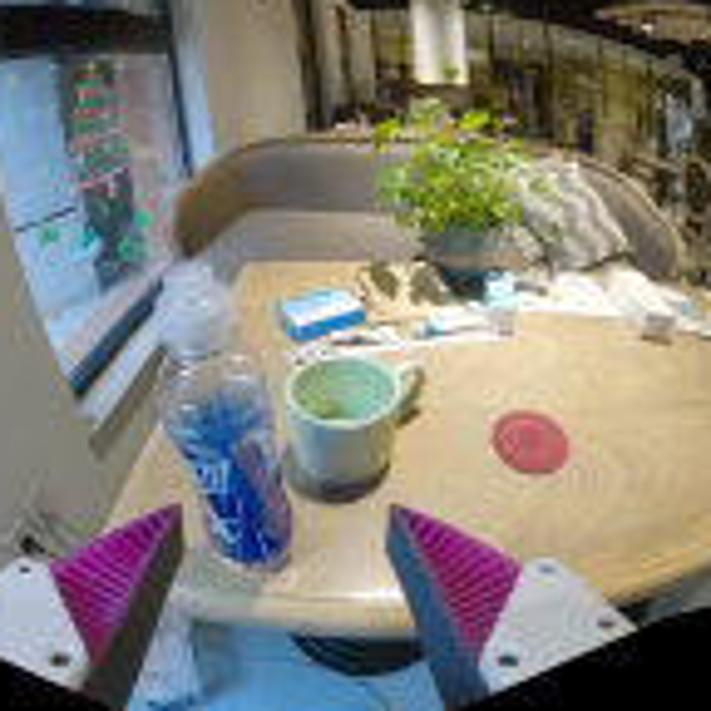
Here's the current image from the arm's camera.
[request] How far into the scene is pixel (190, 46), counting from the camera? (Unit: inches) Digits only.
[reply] 55.9
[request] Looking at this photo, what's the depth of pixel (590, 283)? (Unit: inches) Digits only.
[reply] 29.4
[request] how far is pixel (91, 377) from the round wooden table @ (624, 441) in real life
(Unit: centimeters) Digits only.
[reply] 134.2
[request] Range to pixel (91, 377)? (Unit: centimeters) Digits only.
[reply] 115.2
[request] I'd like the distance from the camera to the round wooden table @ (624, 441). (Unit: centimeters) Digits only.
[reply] 41.7
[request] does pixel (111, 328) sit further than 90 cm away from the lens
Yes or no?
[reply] Yes
